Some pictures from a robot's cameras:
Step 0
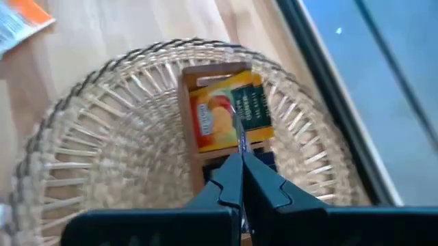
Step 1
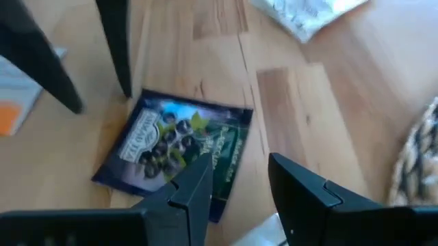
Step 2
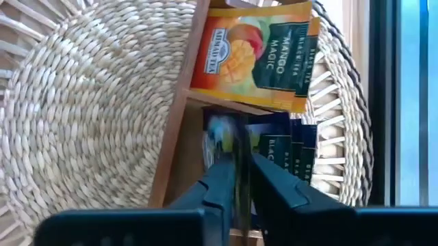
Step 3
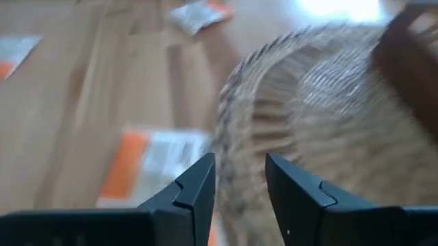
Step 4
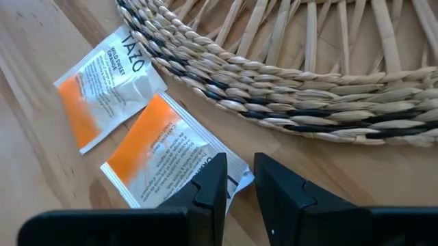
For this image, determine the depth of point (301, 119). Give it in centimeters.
10.0

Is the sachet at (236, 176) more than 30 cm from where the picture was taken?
no

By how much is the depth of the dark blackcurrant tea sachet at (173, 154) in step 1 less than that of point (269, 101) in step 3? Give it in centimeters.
8.6

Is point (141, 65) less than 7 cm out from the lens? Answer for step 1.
no

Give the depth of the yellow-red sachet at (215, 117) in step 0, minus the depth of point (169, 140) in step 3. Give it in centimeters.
3.0

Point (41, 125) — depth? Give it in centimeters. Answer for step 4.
18.0

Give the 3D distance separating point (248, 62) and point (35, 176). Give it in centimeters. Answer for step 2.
16.7

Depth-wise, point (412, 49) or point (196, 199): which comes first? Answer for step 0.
point (196, 199)

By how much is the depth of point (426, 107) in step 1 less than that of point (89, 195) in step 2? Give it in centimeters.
3.9

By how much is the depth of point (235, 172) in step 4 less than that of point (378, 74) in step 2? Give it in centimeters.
11.7

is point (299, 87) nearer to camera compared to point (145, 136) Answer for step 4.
yes

